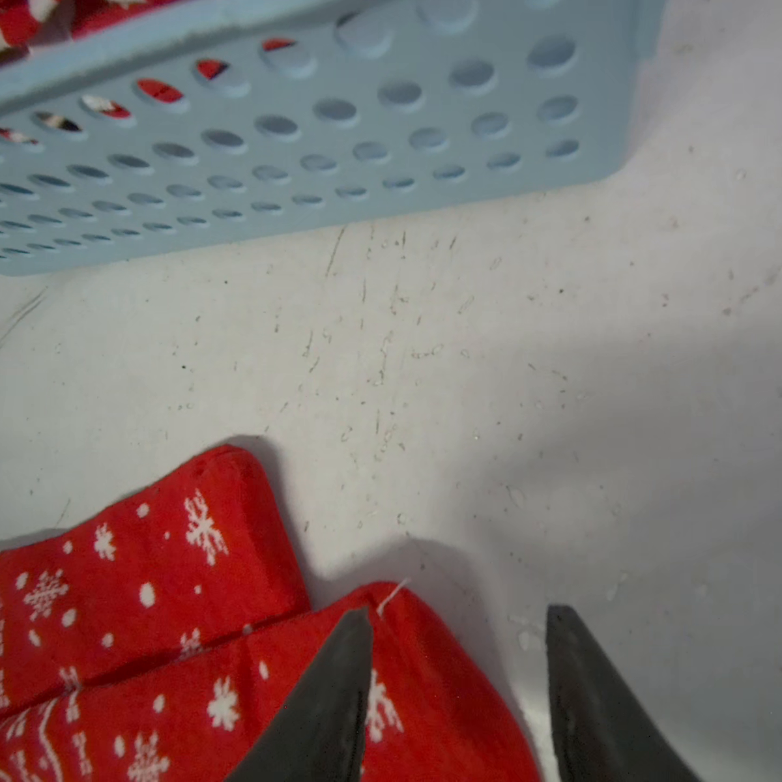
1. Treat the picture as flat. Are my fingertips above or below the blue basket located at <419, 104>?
below
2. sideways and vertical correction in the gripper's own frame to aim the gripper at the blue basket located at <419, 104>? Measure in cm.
left: 0.8, then up: 9.5
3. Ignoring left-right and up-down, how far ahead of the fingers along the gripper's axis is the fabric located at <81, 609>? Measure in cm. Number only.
4.5
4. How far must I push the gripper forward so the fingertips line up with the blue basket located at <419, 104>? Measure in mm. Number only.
41
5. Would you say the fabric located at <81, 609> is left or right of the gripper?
left
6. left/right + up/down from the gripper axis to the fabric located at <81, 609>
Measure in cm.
left: 13.7, then down: 5.3
